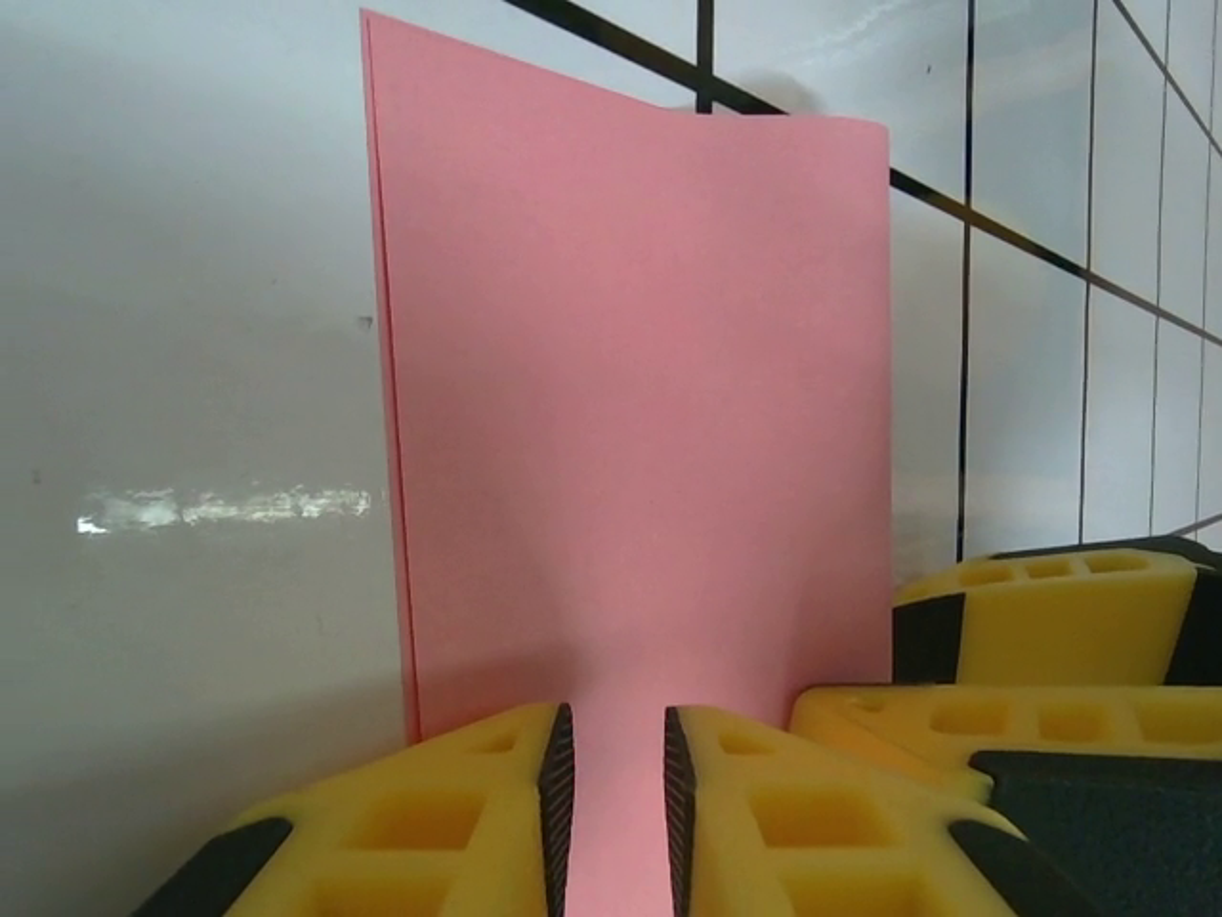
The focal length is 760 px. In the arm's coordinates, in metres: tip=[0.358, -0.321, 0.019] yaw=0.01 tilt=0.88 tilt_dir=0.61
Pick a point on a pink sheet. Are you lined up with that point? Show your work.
Pink sheet: at (634, 295)
Where the gripper would land if lowered straight down: (564, 717)
Gap right in the image ≈ 0.012 m
Gap up in the image ≈ 0.058 m
Image right, in the arm's axes = (cos(yaw), sin(yaw)) = (cos(0.01), sin(0.01)) = (1.000, 0.010)
Image up, in the arm's axes = (-sin(yaw), cos(yaw)) = (-0.010, 1.000)
Move = gap right × image right + gap up × image up = 0.012 × (1.000, 0.010) + 0.058 × (-0.010, 1.000) = (0.011, 0.058) m
Target = tip + move = (0.358, -0.321) + (0.011, 0.058) = (0.369, -0.263) m
Length of the move = √(0.011² + 0.058²) = 0.059 m
Lined up (within 0.02 m)? 0.059 ≥ 0.02, so no
